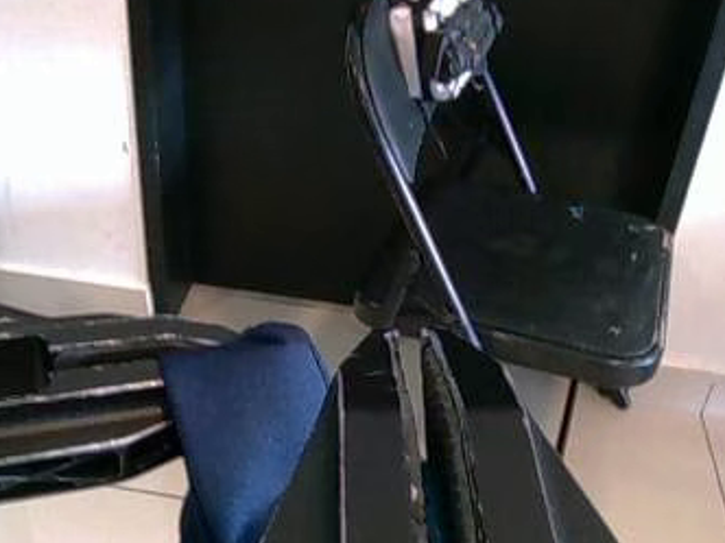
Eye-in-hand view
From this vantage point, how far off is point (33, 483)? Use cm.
~15.8 centimeters

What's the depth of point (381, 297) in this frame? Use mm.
~1024 millimeters

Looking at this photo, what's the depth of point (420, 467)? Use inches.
~3.2 inches

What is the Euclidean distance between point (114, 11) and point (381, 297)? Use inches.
~21.8 inches

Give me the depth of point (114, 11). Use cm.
~118.4 centimeters

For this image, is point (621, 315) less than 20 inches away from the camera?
no

